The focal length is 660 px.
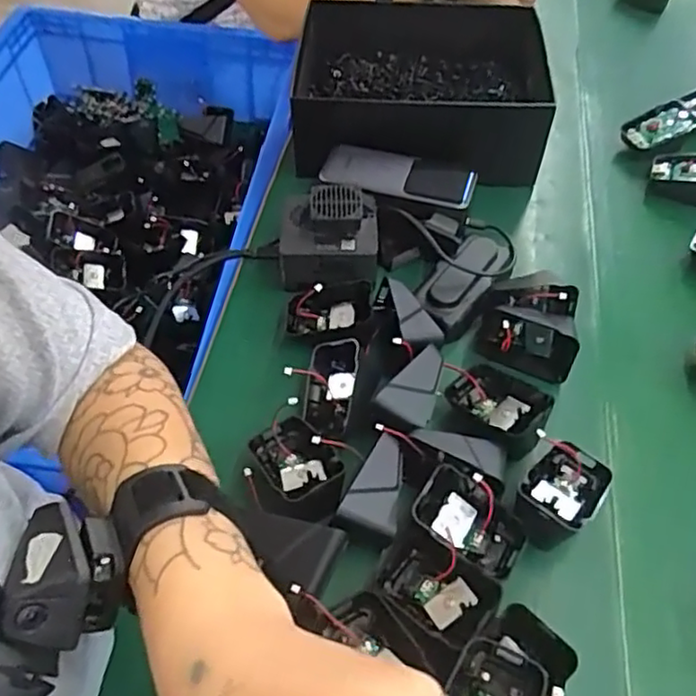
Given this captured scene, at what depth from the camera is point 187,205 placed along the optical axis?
78.1 cm

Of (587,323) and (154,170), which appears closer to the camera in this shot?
(587,323)

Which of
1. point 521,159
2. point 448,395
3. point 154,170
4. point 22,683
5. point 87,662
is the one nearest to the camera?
point 22,683

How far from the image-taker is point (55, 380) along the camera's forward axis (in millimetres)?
307

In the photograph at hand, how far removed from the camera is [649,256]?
59.9cm

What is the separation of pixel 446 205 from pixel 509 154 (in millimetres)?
111

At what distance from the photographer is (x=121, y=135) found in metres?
0.848

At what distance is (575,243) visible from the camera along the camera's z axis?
0.589 m

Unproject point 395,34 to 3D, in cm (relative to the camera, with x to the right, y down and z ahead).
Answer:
(5.0, -33.3, 70.0)

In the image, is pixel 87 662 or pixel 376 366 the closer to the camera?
pixel 87 662

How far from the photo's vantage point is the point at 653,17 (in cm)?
88.5

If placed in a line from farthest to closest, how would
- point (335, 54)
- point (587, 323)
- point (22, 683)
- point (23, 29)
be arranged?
point (23, 29) → point (335, 54) → point (587, 323) → point (22, 683)

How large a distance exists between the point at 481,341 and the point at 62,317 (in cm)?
31.2

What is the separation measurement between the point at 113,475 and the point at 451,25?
0.585 m

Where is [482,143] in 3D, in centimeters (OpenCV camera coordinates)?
(12.4, -18.8, 60.4)

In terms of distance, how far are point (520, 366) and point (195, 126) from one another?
0.588 m

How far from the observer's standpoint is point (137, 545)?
26.3 centimetres

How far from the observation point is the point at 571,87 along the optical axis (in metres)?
0.726

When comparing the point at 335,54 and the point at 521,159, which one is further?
the point at 335,54

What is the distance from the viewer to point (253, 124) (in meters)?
0.951

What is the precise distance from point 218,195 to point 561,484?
53.8 cm

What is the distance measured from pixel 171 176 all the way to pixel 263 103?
8.77 inches

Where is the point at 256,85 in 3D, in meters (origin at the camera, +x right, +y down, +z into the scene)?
(-0.128, -0.364, 0.913)
